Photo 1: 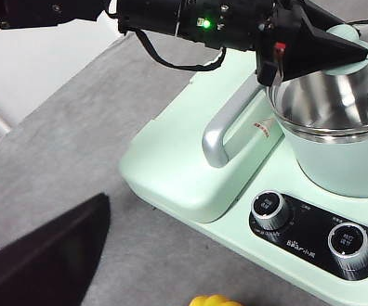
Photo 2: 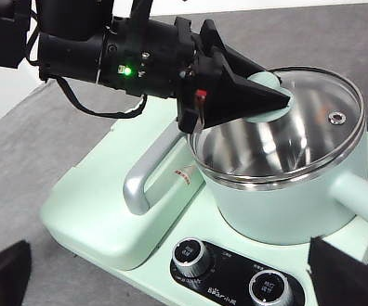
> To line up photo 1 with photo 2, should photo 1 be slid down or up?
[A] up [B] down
B
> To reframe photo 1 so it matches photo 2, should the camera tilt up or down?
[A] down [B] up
B
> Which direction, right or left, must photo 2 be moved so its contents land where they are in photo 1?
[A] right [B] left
A
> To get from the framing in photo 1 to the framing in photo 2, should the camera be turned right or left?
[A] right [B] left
A
